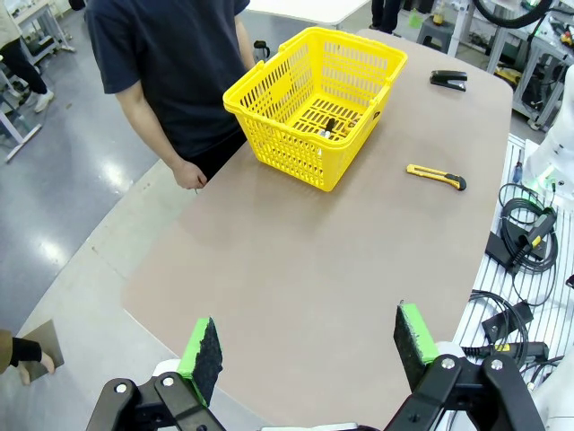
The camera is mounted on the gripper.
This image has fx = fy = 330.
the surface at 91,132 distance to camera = 2.217 m
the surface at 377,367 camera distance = 0.492 m
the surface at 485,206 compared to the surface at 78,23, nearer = The surface at 485,206
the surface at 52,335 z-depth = 1.385 m
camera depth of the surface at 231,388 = 0.491 m
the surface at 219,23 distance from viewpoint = 0.684 m
